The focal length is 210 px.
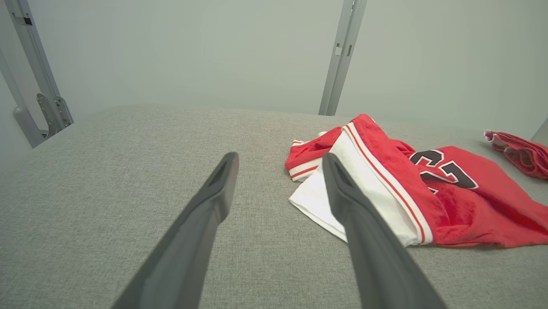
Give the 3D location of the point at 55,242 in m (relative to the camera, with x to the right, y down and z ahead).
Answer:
(-0.195, 0.083, 0.173)

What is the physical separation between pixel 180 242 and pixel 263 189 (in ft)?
0.624

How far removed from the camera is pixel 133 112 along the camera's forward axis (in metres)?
0.388

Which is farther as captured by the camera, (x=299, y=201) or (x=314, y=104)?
(x=314, y=104)

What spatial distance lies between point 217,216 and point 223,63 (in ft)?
2.134

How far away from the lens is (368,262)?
0.211 feet

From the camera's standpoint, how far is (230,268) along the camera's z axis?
0.179m

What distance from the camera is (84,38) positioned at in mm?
562

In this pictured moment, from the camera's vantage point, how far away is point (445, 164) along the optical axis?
0.258m

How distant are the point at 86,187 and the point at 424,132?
0.593 metres

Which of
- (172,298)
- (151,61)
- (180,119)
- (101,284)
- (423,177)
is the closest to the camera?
(172,298)

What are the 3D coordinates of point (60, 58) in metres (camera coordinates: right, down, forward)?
(-0.640, -0.271, 0.585)

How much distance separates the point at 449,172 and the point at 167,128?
40.6cm

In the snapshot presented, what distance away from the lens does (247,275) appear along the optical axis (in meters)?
0.177

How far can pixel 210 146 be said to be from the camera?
1.023 feet

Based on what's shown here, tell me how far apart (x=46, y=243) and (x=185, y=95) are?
23.25 inches

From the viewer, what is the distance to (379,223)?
72mm

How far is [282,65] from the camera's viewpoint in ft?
2.190

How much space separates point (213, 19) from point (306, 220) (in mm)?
594

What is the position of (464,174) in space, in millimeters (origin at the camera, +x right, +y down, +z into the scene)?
(227, 30, 242)

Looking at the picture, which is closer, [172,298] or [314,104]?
[172,298]

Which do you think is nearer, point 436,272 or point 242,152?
point 436,272

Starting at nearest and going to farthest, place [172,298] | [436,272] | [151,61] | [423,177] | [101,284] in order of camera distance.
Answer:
[172,298], [101,284], [436,272], [423,177], [151,61]
